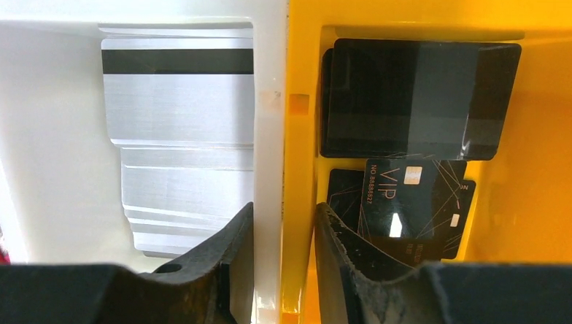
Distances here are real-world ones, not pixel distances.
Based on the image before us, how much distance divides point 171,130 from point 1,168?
79mm

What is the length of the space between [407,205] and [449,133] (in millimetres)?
44

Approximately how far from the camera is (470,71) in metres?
0.14

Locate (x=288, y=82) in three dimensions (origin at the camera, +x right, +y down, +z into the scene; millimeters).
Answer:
(1, -27, 107)

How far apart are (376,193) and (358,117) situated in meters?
0.05

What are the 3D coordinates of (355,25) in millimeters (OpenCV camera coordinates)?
(23, -45, 105)

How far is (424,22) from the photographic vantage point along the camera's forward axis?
0.333ft

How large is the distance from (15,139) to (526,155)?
0.775ft

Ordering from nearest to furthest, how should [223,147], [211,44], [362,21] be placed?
[362,21] → [211,44] → [223,147]

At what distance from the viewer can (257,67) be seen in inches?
4.17

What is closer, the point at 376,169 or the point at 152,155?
the point at 376,169

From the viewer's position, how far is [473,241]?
19.3 cm

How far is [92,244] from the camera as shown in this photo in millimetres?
175

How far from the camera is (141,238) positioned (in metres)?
0.21

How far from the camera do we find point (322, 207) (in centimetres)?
13.1

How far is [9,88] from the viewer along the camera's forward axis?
130mm

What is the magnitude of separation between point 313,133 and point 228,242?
4.7 centimetres

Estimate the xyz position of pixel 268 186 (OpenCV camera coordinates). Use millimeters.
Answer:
(-7, 9, 118)

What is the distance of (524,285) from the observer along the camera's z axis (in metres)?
0.03

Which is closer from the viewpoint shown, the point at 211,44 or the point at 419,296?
the point at 419,296

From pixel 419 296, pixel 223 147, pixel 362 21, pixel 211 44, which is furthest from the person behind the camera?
pixel 223 147

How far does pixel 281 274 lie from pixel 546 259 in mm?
127

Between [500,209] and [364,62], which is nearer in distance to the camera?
[364,62]
